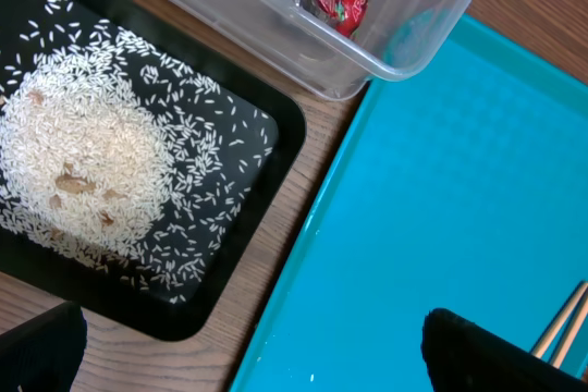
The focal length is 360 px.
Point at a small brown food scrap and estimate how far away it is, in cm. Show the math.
Position in the image: (72, 184)
Opposite edges: (56, 180), (94, 189)
Size in the image = √((94 - 56)² + (189 - 180)²) = 39 px
Actual size ≈ 2.7 cm
Depth = focal length × actual size / size in the image = 360 × 2.7 / 39 = 24.9 cm
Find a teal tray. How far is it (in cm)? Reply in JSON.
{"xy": [454, 223], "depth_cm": 30.1}
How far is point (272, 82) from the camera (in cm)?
26.7
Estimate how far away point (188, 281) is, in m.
0.28
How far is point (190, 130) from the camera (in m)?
0.26
